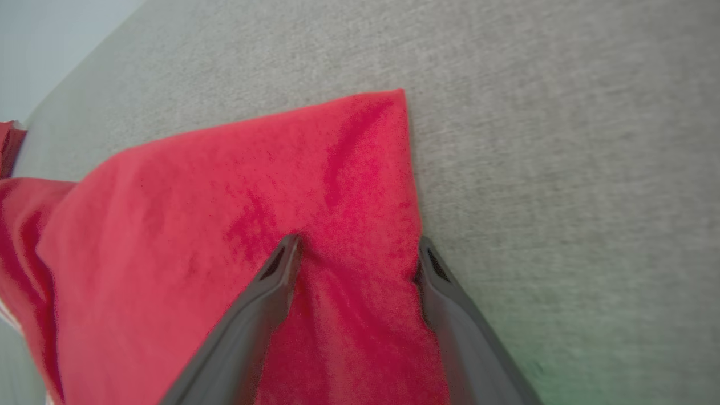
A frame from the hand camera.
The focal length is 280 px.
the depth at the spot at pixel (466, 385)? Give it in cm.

Roughly 6.1 cm from the viewpoint.

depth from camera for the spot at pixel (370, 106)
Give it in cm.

10.2 cm or so.

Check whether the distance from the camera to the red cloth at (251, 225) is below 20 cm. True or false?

True.

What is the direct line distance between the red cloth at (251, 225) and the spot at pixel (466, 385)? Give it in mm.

Around 91 mm.

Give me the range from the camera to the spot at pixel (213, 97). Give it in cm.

Somewhere near 15.5 cm.

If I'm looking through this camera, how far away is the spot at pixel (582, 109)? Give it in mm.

It's roughly 82 mm from the lens.

